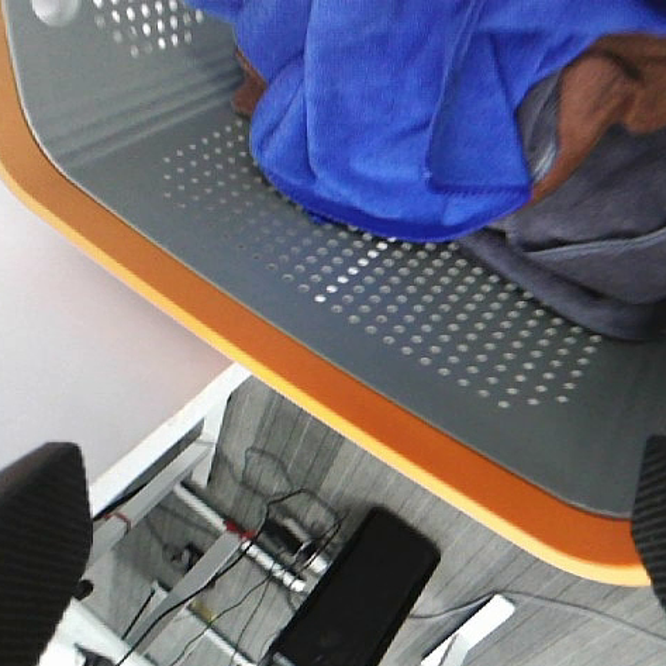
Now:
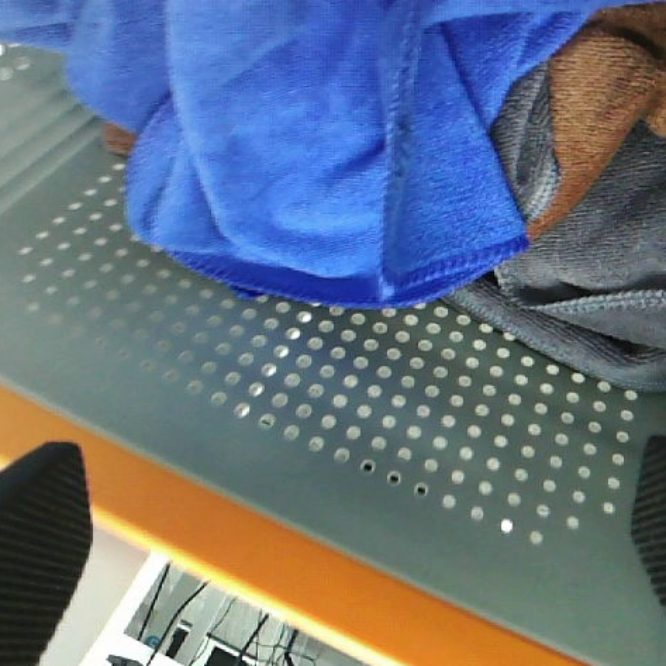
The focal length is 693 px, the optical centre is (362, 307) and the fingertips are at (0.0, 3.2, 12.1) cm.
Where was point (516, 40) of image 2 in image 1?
[539, 50]
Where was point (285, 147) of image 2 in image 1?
[369, 108]
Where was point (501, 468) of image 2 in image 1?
[487, 361]
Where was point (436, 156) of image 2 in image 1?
[473, 117]
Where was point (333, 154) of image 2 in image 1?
[401, 120]
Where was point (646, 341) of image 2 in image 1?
[609, 289]
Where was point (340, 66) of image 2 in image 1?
[417, 57]
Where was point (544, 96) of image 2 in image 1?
[554, 94]
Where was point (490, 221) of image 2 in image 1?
[505, 169]
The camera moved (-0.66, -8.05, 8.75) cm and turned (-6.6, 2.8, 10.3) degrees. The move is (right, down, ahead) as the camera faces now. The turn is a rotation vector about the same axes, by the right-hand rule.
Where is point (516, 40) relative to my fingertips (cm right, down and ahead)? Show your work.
In image 1: (539, 50)
Lens distortion: small
With the camera's turn undone = (539, 50) rotated by (6.6, -2.8, -10.3) degrees = (454, -68)
Parallax in y = -68 − 40 = -108 px
Pixels from centre = -68 − 307 = -375 px
Depth = (focal length × move down − pixels from centre × move ahead) / parallax = (693 × (-8.05) − (-375) × 8.75) / (-108) = (-5578.65 − (-3281.25)) / (-108) = -2297.4 / (-108) = 21.3 cm
Right of the camera = (x − centre x) × depth / focal length = (516 − 362) × 21.3 / 693 = 4.7 cm
Down from the camera = (y − centre y) × depth / focal length = (40 − 307) × 21.3 / 693 = -8.2 cm
From the fingertips = (right, down, depth) − fingertips = (4.7, -8.2, 21.3) − (0.0, 3.2, 12.1) = (4.7, -11.4, 9.2) cm
Between the fingers? no
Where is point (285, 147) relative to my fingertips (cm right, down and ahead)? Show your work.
In image 1: (369, 108)
Lens distortion: small
With the camera's turn undone = (369, 108) rotated by (6.6, -2.8, -10.3) degrees = (290, 23)
Parallax in y = 23 − 147 = -124 px
Pixels from centre = 23 − 307 = -284 px
Depth = (focal length × move down − pixels from centre × move ahead) / parallax = (693 × (-8.05) − (-284) × 8.75) / (-124) = (-5578.65 − (-2485)) / (-124) = -3093.65 / (-124) = 24.9 cm
Right of the camera = (x − centre x) × depth / focal length = (285 − 362) × 24.9 / 693 = -2.8 cm
Down from the camera = (y − centre y) × depth / focal length = (147 − 307) × 24.9 / 693 = -5.7 cm
From the fingertips = (right, down, depth) − fingertips = (-2.8, -5.7, 24.9) − (0.0, 3.2, 12.1) = (-2.8, -8.9, 12.8) cm
Between the fingers? no
